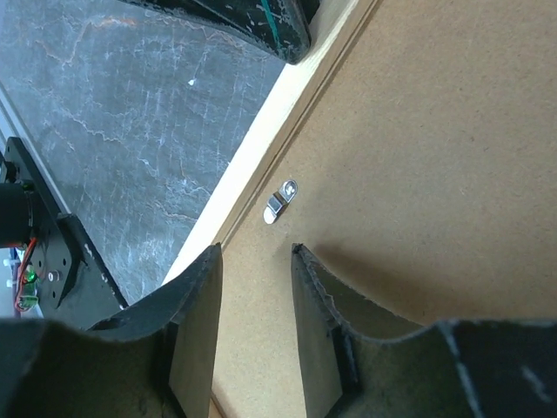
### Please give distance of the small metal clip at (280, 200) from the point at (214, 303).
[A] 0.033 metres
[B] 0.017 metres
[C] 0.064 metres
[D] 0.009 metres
C

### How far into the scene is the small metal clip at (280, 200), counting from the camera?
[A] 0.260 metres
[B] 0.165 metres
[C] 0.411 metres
B

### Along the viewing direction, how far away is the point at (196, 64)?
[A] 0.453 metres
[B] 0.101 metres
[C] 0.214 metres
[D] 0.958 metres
C

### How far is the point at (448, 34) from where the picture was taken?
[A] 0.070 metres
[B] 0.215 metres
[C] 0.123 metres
C

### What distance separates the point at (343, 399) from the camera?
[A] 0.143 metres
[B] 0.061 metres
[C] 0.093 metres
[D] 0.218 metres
B

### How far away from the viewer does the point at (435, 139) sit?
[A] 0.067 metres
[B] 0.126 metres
B

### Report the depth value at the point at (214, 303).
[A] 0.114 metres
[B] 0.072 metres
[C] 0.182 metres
A

